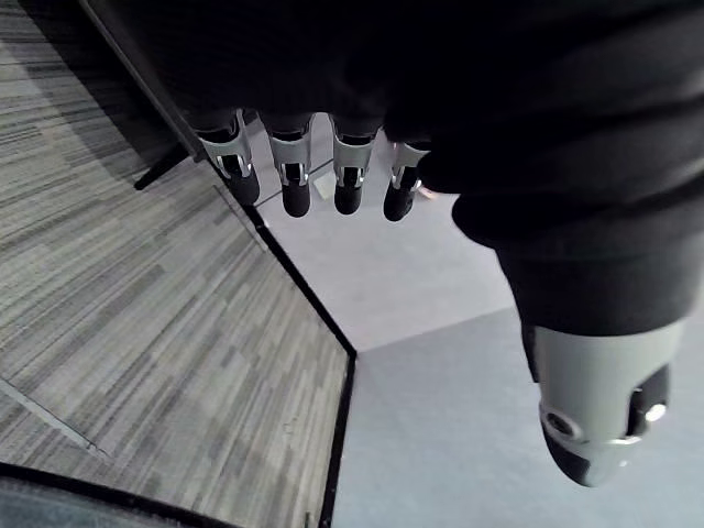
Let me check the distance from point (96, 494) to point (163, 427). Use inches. ~28.0 in
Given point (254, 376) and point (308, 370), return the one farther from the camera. Point (308, 370)
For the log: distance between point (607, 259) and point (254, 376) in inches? ~44.5 in
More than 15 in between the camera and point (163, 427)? Yep
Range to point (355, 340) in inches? ~68.2 in
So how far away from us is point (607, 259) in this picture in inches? ~3.7 in
